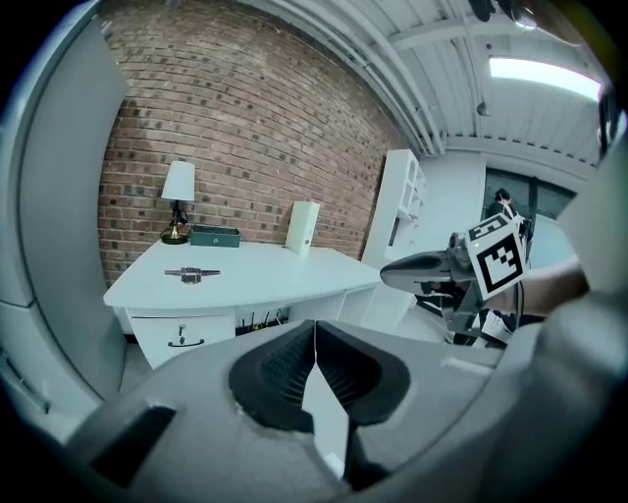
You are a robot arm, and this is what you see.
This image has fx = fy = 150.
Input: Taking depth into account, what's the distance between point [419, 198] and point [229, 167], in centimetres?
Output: 211.5 cm.
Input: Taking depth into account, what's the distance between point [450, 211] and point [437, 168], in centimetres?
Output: 77.2 cm.
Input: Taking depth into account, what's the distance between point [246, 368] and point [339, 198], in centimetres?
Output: 133.1 cm.
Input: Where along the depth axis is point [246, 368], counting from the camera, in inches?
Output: 2.0 in.
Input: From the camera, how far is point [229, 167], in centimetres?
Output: 70.5 cm.
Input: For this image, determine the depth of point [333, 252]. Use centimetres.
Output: 116.8 cm.
